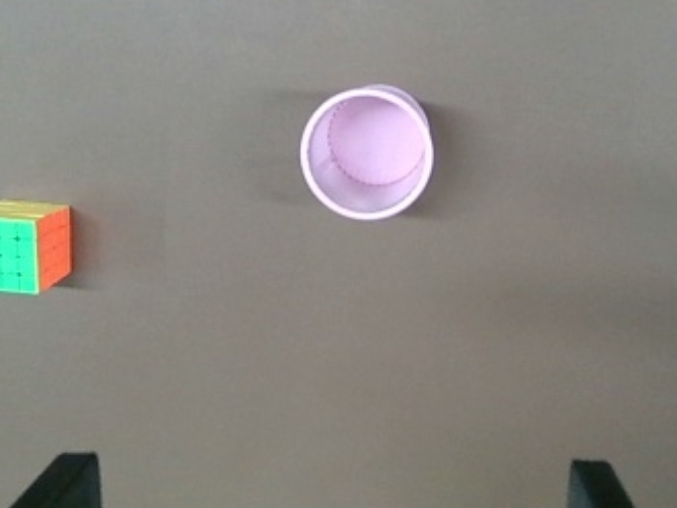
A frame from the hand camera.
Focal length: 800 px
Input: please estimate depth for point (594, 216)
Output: 62.3cm.
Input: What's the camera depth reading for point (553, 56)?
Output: 59.4cm.
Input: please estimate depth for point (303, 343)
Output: 68.3cm.
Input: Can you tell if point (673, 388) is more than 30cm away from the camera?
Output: Yes.
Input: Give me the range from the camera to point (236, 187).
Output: 65.3cm.
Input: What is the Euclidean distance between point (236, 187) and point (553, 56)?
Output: 27.3cm.
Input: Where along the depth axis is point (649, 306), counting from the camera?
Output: 63.8cm.
